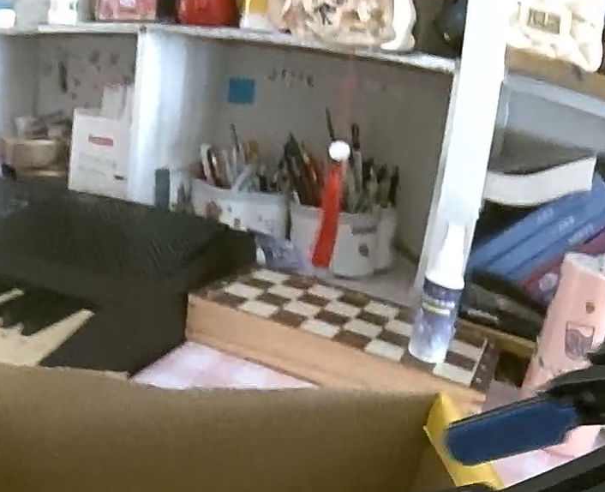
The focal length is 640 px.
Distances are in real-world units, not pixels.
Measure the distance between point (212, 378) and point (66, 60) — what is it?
812 mm

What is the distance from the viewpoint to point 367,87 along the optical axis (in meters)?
0.93

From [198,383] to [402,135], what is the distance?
0.53 meters

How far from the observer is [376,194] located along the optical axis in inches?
33.73

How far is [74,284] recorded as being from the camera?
614 mm

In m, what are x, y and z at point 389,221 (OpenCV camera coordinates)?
(0.118, -0.035, 0.867)

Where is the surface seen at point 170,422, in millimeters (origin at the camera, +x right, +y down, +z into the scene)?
(-64, 85, 298)

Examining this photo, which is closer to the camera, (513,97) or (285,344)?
(285,344)

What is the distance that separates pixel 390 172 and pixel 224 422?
64.6 cm

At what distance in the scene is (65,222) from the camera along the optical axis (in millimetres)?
752

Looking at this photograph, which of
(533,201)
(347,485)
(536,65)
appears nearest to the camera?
(347,485)

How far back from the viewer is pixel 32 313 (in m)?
0.57

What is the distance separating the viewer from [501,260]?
705 millimetres

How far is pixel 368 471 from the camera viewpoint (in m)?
0.32

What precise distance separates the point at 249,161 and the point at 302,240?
0.467 feet

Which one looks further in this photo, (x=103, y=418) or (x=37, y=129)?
(x=37, y=129)

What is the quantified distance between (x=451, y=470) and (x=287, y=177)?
2.128ft

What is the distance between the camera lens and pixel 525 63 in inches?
23.60

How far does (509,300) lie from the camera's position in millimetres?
676

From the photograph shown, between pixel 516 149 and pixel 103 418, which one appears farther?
pixel 516 149

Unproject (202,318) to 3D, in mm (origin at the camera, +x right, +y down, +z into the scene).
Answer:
(-94, 68, 596)

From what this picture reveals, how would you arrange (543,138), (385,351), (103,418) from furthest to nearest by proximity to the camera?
(543,138) → (385,351) → (103,418)

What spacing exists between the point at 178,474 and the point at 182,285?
330 millimetres
